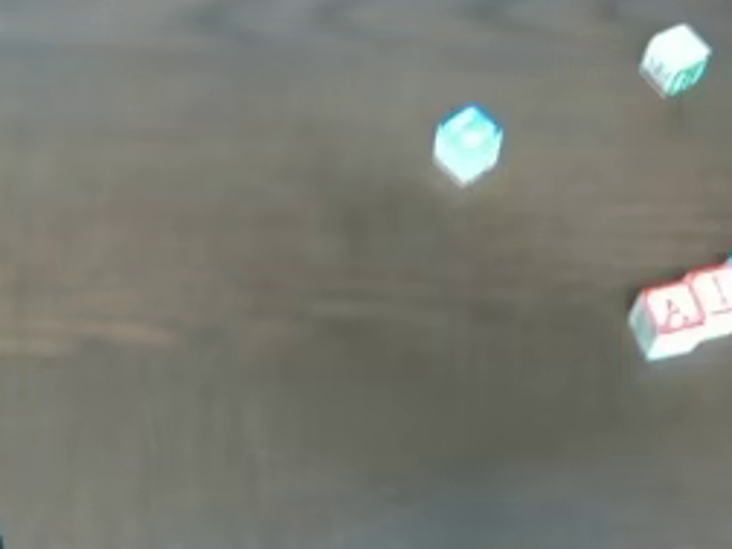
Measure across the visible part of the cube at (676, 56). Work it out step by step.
Physical size ≈ 4.6 cm
Endpoints: (650, 84), (699, 34)
Size in the image = sqrt((699 - 650)^2 + (84 - 34)^2) = 70 px
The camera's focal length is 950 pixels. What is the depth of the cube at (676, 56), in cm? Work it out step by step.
Distance = focal length * physical size / size in the image = 950 * 4.6 / 70 = 62.4 cm
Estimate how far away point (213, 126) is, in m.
0.61
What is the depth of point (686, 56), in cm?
63.0
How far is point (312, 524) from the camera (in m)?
0.47
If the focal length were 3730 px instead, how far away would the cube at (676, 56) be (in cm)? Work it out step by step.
Distance = focal length * physical size / size in the image = 3730 * 4.6 / 70 = 245.1 cm
